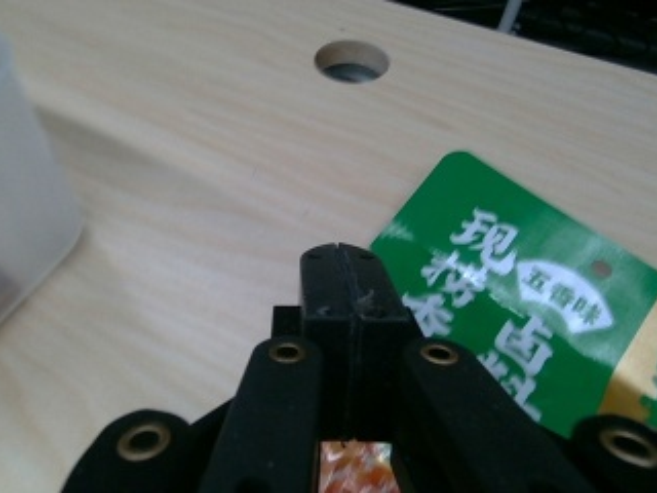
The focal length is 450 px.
Prompt: which one is more distant the snack packet seen at (522, 309) or point (368, 401)
Tell me briefly.
Response: The snack packet seen at (522, 309).

Prompt: how far away is point (555, 467) from the camera in this shot
Tell me briefly.
Response: Roughly 50 millimetres from the viewpoint.

Prompt: Point (387, 389) is it farther from camera than point (210, 226)?
Response: No

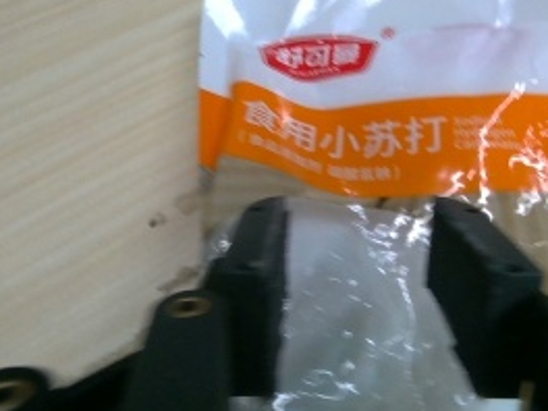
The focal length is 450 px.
Prompt: which one is more distant point (119, 84) or point (495, 127)
Tell me briefly.
Response: Point (119, 84).

Prompt: how far away is point (158, 221) from the camera in this shot
Tell me briefly.
Response: Roughly 166 millimetres from the viewpoint.

Prompt: Point (414, 355) is it farther from camera than point (194, 218)?
Response: No

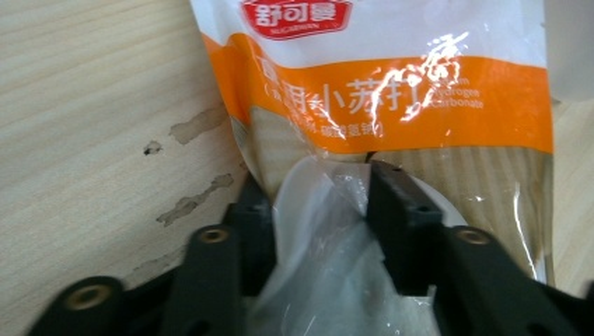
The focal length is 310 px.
Prompt: which one is more distant the orange-and-white pouch seen at (391, 90) or point (251, 207)
Tell me briefly.
Response: The orange-and-white pouch seen at (391, 90).

Prompt: how far away is point (419, 231) from the camera in this shot
Tell me briefly.
Response: Roughly 74 millimetres from the viewpoint.

Prompt: Point (583, 136) is it farther from camera than point (268, 259)?
Response: Yes

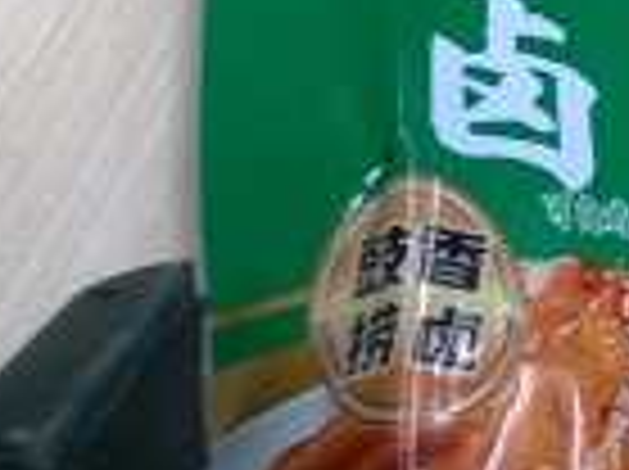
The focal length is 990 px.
Prompt: which one is more distant point (319, 467) or point (328, 119)
Tell me briefly.
Response: Point (328, 119).

Prompt: how far away is point (405, 314) from the camera in this shot
Tell me briefly.
Response: Roughly 98 millimetres from the viewpoint.

